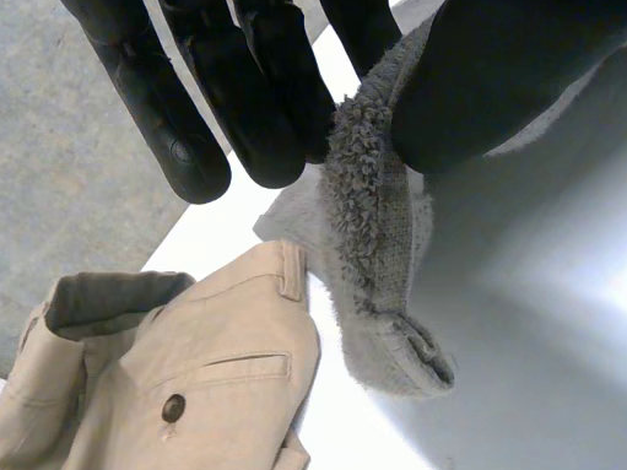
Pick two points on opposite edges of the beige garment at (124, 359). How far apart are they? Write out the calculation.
Physical size ≈ 17.0 cm
Edge pixels: (16, 359), (317, 359)
Apparent size = 317 − 16 = 301 px
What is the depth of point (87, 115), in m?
0.627
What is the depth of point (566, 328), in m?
0.201
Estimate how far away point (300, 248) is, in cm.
35.6
